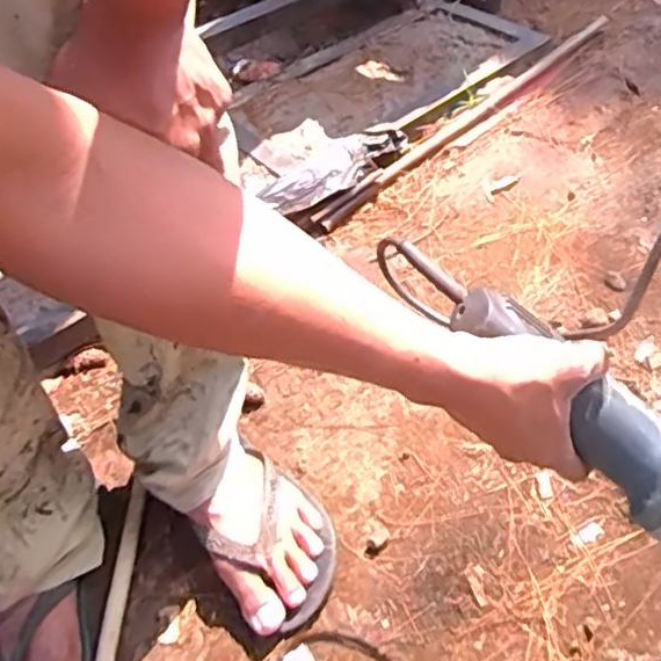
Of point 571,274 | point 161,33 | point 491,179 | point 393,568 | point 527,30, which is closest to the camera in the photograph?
point 161,33

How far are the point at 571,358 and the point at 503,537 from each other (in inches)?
13.09

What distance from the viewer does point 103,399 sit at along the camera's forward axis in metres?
0.913

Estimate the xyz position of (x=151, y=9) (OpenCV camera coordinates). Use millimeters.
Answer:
(-102, -185, 406)

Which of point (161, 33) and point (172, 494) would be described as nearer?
point (161, 33)

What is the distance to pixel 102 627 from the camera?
2.371 ft

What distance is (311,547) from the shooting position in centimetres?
72.7

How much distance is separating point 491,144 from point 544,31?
1.139 ft

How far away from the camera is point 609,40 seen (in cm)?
124.1

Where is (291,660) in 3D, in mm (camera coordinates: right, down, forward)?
(-30, 289, 689)

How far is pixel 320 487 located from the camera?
2.599ft

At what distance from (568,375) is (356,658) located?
0.379 m

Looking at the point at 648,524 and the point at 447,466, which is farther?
the point at 447,466

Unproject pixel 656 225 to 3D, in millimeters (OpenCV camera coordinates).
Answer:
(463, -147, 956)

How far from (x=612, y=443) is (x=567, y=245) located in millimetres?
543

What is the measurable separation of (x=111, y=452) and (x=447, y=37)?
933mm

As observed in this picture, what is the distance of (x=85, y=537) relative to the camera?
730 millimetres

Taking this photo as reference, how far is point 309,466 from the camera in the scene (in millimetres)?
814

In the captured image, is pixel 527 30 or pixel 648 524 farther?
pixel 527 30

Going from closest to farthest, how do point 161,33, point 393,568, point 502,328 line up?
point 161,33
point 502,328
point 393,568

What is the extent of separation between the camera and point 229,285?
1.145 feet

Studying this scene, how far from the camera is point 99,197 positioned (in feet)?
1.061

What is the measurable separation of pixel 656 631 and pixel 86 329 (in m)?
0.725
